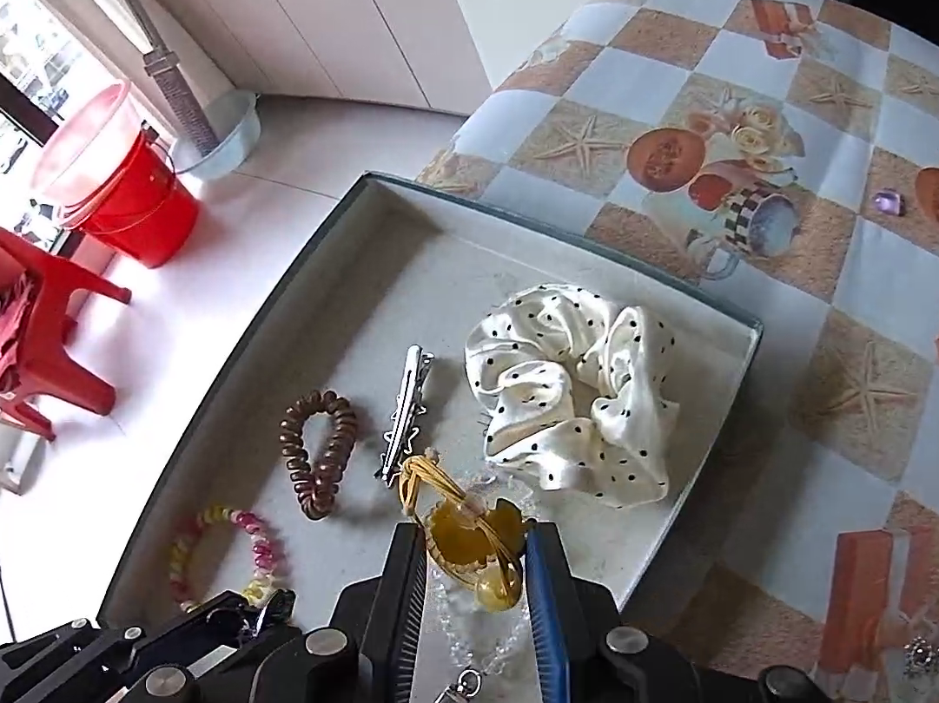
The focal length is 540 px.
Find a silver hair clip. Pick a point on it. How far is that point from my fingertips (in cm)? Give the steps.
Where the fingertips would meet: at (477, 554), depth ≈ 12.9 cm
Silver hair clip: at (401, 436), depth ≈ 23.5 cm
Forward = object depth − fingertip depth = 23.5 − 12.9 = 10.6 cm
Right of the fingertips ≈ -3.2 cm
Down from the fingertips ≈ -2.4 cm
Total distance = √(forward² + right² + down²) = √(10.6² + (-3.2)² + (-2.4)²) = 11.3 cm
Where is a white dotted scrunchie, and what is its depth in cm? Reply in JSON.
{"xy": [556, 345], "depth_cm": 21.8}
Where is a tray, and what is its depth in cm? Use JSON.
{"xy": [406, 263], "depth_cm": 27.5}
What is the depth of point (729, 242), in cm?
23.4
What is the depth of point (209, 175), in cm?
133.2
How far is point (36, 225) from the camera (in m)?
1.329
